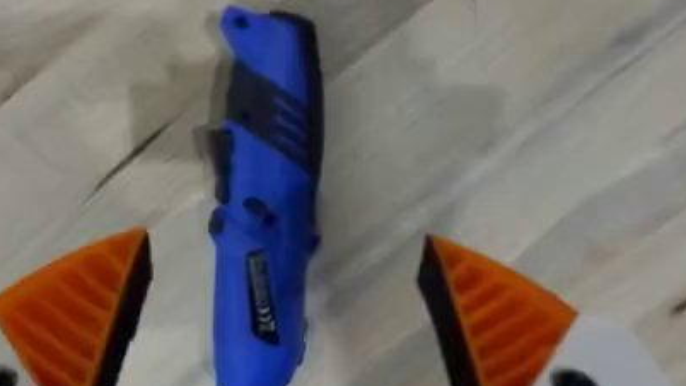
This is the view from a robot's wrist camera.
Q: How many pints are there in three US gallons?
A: There are 24 US pints in three US gallons.
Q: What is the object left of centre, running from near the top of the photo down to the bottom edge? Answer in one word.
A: Knife
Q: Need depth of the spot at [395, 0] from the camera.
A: 29.9 cm.
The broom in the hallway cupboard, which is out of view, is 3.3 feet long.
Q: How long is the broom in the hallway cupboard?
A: The broom is 3.3 feet long.
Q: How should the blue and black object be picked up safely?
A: Grip it around the middle of its body, keeping clear of the end where a blade could come out and not pressing its buttons or slider.
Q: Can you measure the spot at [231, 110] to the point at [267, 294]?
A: 8.6 cm.
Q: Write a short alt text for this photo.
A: A blue and black utility knife lies on a pale wood-grain surface between two orange gripper fingers.
